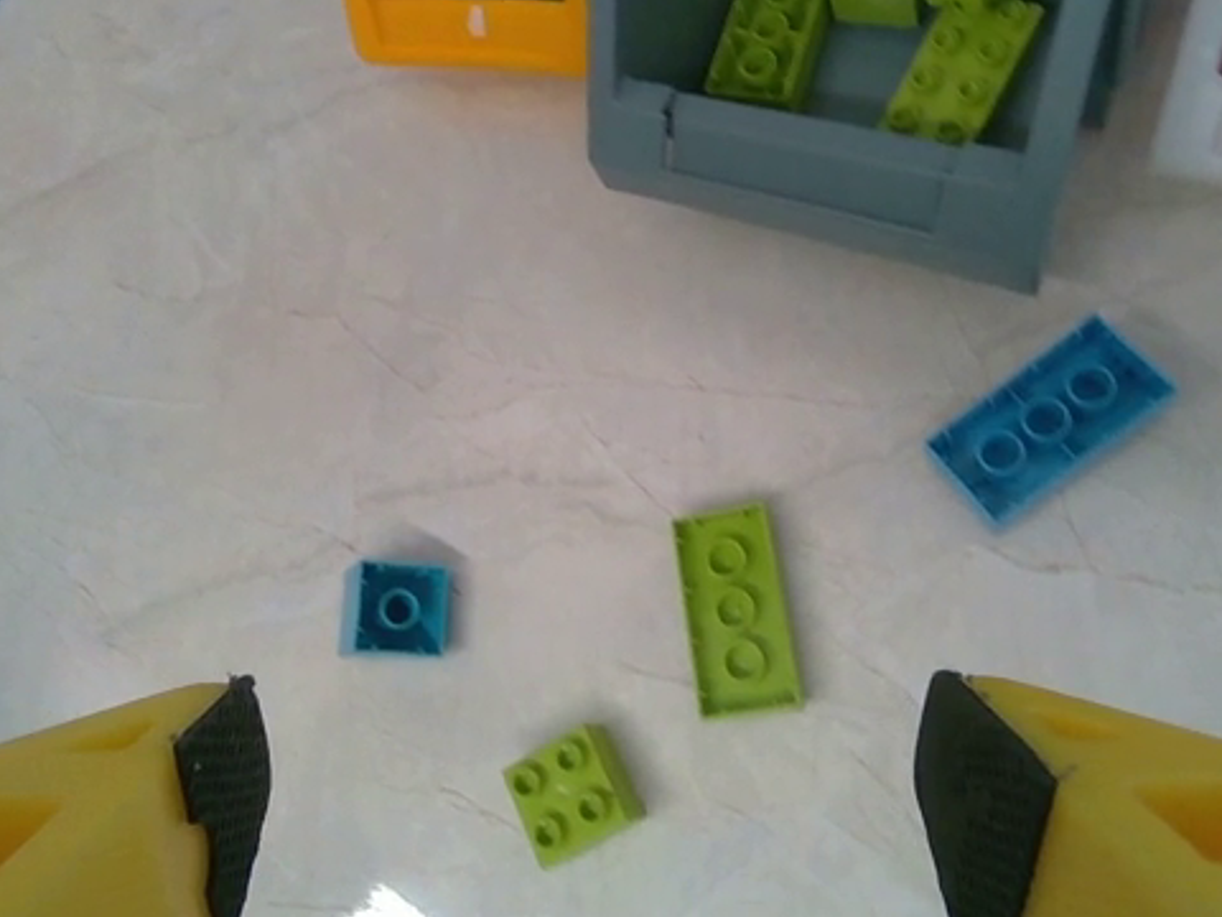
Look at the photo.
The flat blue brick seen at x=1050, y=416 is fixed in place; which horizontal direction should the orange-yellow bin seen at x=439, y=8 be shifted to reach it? right
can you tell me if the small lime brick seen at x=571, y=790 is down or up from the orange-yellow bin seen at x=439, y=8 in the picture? down
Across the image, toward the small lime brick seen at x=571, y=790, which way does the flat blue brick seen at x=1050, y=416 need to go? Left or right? left
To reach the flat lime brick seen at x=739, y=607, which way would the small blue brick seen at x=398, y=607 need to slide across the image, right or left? right
